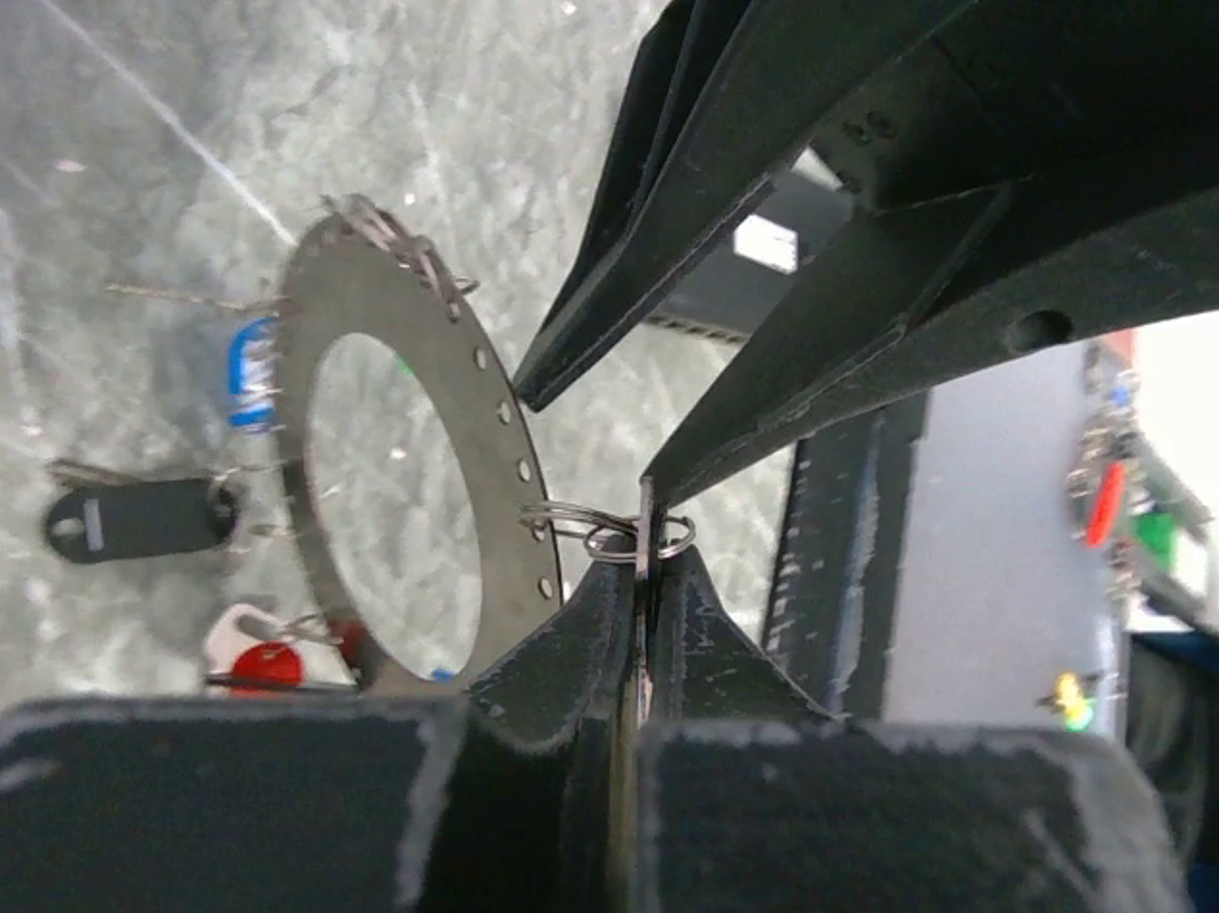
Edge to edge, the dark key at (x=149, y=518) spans 2.2 cm.
